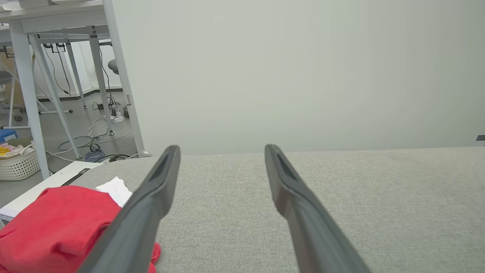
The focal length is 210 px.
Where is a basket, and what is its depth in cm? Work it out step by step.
Location: (14, 169)
Edge pixels: (8, 158), (18, 180)
Size in pixels = √((18 − 8)² + (180 − 158)²) = 24 px
Physical size ≈ 12.9 cm
Distance from the camera = focal length × physical size / size in pixels = 210 × 12.9 / 24 = 112.9 cm
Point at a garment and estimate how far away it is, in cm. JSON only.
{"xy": [30, 259], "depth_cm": 17.0}
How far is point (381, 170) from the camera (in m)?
0.385
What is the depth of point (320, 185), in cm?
35.7
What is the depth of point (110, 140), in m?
1.580
